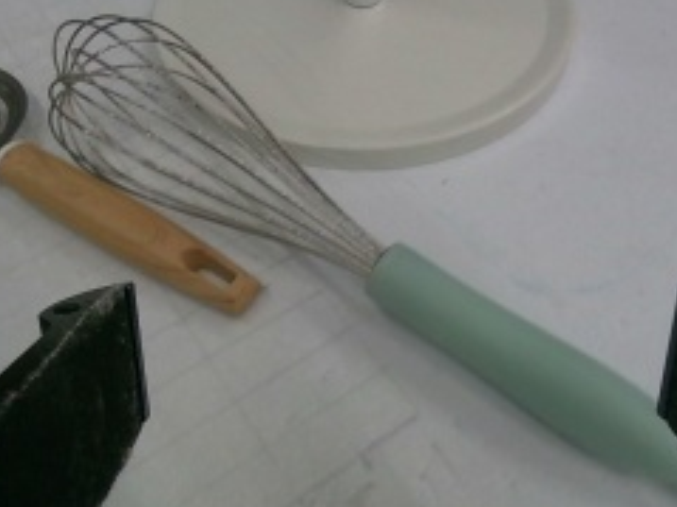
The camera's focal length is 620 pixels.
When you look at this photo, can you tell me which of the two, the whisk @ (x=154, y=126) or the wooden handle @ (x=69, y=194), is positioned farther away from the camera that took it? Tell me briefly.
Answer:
For the whisk @ (x=154, y=126) versus the wooden handle @ (x=69, y=194), the deeper object is the whisk.
